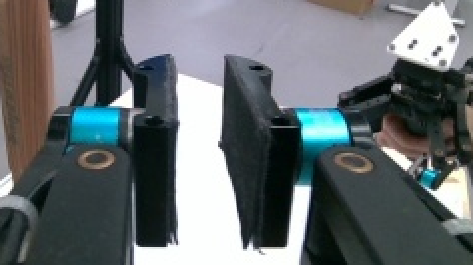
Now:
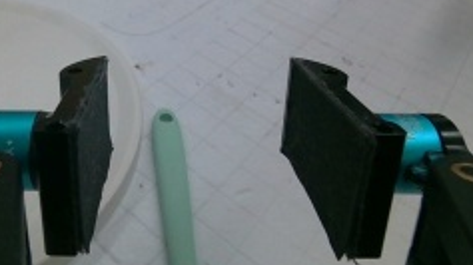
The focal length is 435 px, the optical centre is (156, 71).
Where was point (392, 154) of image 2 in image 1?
on the gripper
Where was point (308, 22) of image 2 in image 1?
out of view
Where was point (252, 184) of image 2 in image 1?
out of view
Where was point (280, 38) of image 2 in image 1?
out of view
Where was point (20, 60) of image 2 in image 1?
out of view
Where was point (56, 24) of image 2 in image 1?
out of view
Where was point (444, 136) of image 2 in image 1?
on the gripper
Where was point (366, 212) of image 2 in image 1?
on the gripper
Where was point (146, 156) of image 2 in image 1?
out of view
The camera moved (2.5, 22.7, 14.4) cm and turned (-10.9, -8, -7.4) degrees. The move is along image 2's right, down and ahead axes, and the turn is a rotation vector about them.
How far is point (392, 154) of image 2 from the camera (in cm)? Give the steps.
Same point in image 1: it moves with the camera, so can't triangulate
Depth by eye ≈ 7.1 cm
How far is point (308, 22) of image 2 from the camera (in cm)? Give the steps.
Same point in image 1: out of view, so can't triangulate
Depth by eye ≈ 33.3 cm
